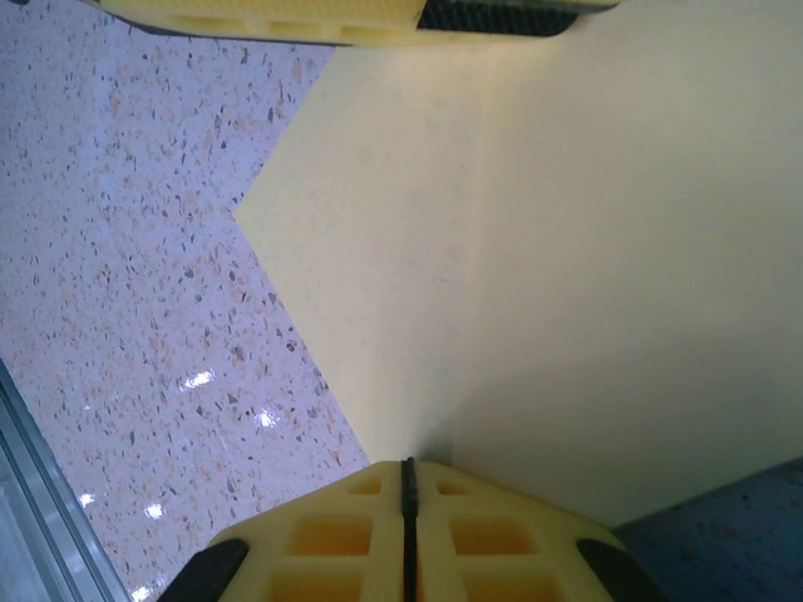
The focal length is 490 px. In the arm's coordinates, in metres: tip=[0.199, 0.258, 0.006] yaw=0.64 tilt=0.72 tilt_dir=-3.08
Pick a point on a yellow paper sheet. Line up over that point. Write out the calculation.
Yellow paper sheet: at (528, 247)
Spot straight below the gripper: (418, 483)
Gap right in the picture ≈ 0.023 m
Gap up in the picture ≈ 0.045 m
Picture right, in the arm's axes = (cos(yaw), sin(yaw)) = (cos(0.64), sin(0.64)) = (0.802, 0.597)
Picture up, in the arm's axes = (-sin(yaw), cos(yaw)) = (-0.597, 0.802)
Move = gap right * picture right + gap up * picture up = 0.023 * (0.802, 0.597) + 0.045 * (-0.597, 0.802) = (-0.008, 0.050) m
New position = tip + move = (0.199, 0.258) + (-0.008, 0.050) = (0.191, 0.308) m
Length of the move = sqrt((-0.008)^2 + 0.050^2) = 0.051 m
Lined up before the move (within 0.02 m)? 0.051 >= 0.02, so no
